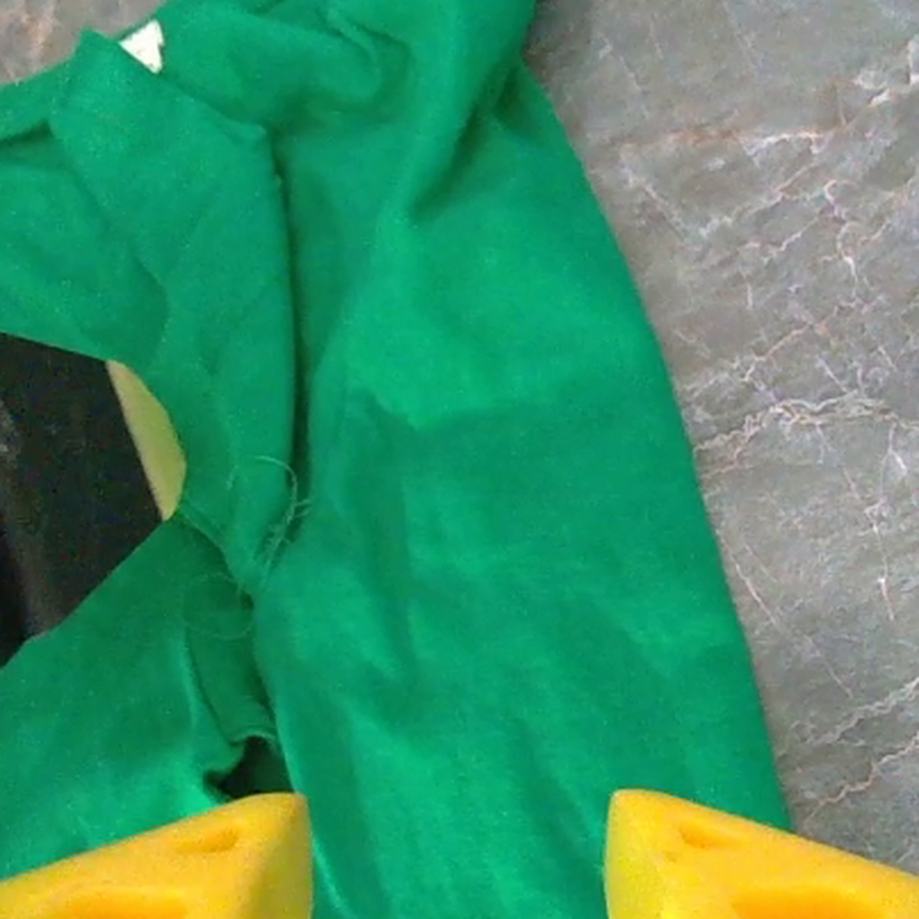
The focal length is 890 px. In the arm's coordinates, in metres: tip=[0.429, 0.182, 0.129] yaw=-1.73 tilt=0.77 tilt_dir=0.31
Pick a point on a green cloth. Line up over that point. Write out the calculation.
Green cloth: pixel (432, 584)
Going straight down, the gripper lands at: (655, 763)
Gap right in the image ≈ -0.050 m
Gap up in the image ≈ 0.041 m
Image right, in the arm's axes = (cos(yaw), sin(yaw)) = (cos(-1.73), sin(-1.73)) = (-0.159, -0.987)
Image up, in the arm's axes = (-sin(yaw), cos(yaw)) = (0.987, -0.159)
Move = gap right · image right + gap up · image up = -0.050 · (-0.159, -0.987) + 0.041 · (0.987, -0.159) = (0.048, 0.043) m
New position = tip + move = (0.429, 0.182) + (0.048, 0.043) = (0.477, 0.225) m
Distance to move = √(0.048² + 0.043²) = 0.064 m
Already lined up (within 0.02 m)? 0.064 ≥ 0.02, so no
